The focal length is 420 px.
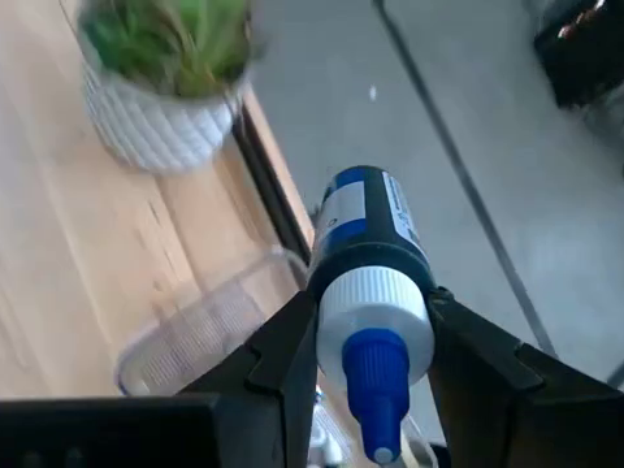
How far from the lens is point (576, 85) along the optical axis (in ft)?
7.536

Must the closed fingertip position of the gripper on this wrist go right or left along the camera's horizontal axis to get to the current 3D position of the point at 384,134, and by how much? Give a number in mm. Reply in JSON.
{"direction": "right", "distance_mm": 286}

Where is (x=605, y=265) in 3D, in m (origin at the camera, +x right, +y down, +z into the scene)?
(1.508, 0.164, 2.083)

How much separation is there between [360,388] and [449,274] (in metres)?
1.668

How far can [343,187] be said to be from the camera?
14.1 centimetres

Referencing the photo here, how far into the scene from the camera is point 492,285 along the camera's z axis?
173.2 centimetres

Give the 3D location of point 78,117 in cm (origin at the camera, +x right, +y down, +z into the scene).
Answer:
(-22.1, -11.0, 40.5)

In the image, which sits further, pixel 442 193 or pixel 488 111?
pixel 488 111

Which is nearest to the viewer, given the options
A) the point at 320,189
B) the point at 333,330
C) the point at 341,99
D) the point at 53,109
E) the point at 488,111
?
the point at 333,330

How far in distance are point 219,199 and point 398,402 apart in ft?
1.263

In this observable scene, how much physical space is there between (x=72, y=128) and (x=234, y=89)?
0.576 feet

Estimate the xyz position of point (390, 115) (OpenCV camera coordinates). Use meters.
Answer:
(0.337, -0.508, 1.784)

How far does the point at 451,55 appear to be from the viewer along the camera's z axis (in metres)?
2.085

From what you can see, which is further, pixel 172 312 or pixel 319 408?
pixel 319 408

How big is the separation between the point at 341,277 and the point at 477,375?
3.8 cm

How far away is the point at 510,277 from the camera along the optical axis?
1.790 metres

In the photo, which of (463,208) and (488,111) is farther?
(488,111)

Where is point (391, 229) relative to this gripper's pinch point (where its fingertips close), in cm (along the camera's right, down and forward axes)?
(0.6, -2.0, 0.2)

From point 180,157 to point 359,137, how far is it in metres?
1.354

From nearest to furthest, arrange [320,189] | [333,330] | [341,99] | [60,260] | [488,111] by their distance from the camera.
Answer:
[333,330] → [60,260] → [320,189] → [341,99] → [488,111]

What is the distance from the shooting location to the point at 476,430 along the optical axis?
7.1cm

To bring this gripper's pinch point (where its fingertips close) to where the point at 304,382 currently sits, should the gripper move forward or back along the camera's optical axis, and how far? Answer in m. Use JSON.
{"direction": "back", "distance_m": 0.030}

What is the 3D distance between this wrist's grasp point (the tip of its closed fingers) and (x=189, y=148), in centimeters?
31.3

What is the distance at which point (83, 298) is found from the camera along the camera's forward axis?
364 millimetres

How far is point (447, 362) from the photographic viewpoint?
0.082 meters

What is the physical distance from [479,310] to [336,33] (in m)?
1.304

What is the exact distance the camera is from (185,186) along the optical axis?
0.429 metres
